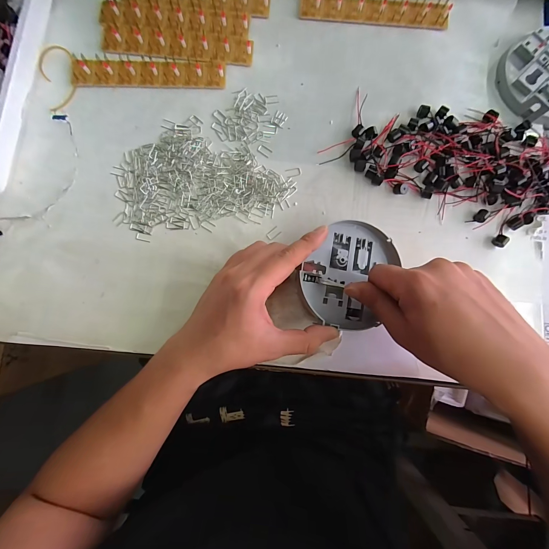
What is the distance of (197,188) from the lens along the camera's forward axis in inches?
11.79

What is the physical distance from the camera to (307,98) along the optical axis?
31.5 cm

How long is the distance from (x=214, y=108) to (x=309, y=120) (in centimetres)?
10.6

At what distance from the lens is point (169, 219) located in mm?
299

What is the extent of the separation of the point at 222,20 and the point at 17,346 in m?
0.76

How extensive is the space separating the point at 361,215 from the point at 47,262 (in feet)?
1.09

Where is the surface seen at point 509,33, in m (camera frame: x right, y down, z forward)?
(0.269, -0.277, 0.322)

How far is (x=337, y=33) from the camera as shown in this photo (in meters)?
0.32

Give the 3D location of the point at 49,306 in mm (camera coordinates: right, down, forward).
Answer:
(-229, 32, 286)

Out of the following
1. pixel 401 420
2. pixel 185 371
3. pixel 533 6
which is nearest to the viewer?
pixel 185 371

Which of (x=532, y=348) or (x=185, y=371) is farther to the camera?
(x=185, y=371)

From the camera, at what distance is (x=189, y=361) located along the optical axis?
238 millimetres

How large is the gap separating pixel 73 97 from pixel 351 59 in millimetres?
313

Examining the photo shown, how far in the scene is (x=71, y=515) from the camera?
9.78 inches

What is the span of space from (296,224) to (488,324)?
0.613 feet

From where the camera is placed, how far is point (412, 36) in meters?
0.32

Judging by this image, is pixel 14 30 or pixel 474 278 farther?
pixel 14 30

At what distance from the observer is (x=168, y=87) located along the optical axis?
310 mm

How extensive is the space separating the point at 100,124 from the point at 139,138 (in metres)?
0.05

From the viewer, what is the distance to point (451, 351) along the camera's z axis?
19.0 centimetres

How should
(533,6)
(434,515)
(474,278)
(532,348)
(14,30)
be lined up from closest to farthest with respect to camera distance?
1. (532,348)
2. (474,278)
3. (14,30)
4. (533,6)
5. (434,515)

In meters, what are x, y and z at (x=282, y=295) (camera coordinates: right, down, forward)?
(0.008, 0.021, 0.292)

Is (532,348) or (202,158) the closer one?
(532,348)
